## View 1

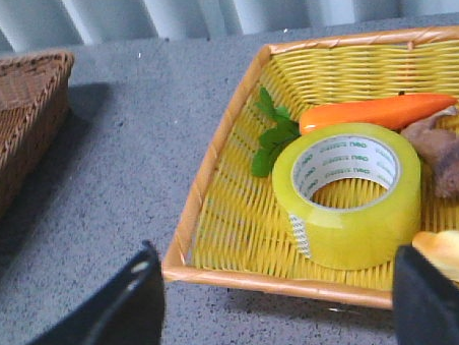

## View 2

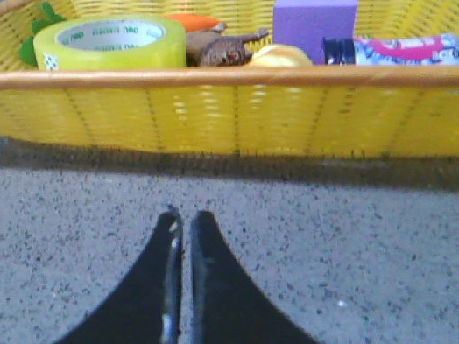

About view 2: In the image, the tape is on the left.
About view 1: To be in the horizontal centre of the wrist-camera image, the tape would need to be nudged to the left.
